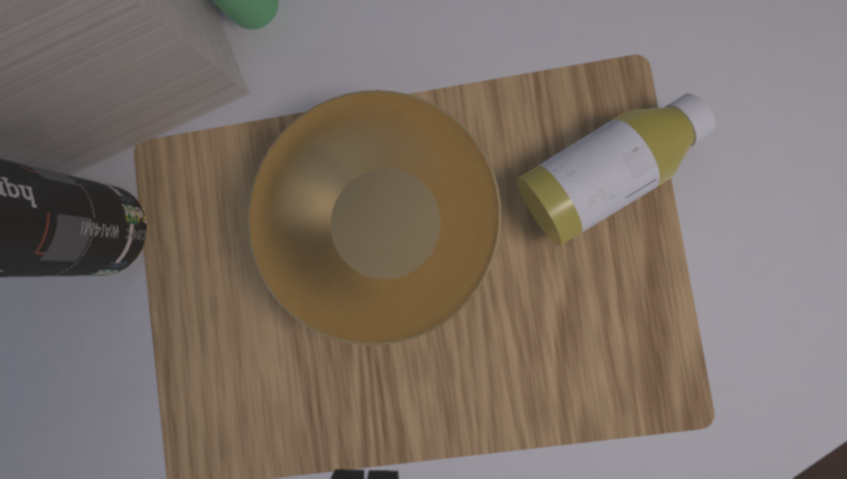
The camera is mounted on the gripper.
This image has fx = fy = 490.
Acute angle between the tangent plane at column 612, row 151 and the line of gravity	74°
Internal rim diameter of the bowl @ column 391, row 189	151 mm
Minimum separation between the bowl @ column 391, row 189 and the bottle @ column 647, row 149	19 mm
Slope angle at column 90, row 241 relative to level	90°
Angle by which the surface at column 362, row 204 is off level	0°
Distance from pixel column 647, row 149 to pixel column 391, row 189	164 mm
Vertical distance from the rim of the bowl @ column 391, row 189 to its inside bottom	48 mm
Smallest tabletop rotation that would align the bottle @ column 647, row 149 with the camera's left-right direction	31°
